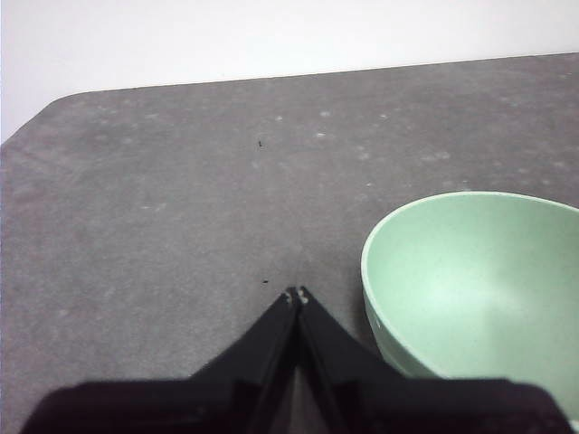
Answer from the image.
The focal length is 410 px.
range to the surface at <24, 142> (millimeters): 558
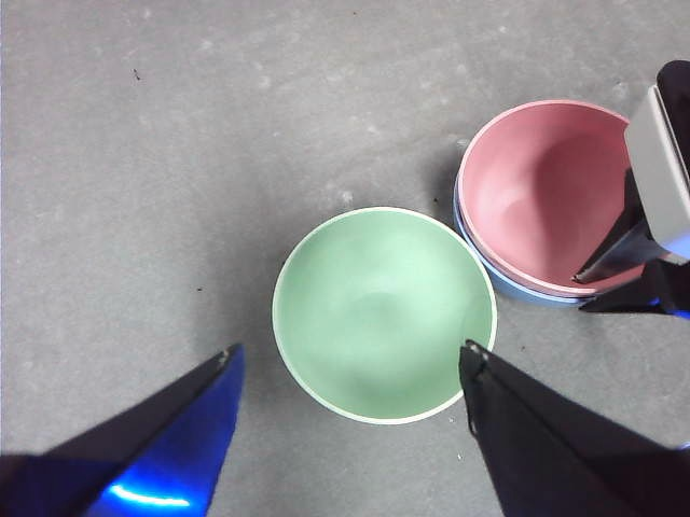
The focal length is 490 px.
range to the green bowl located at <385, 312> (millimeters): 398
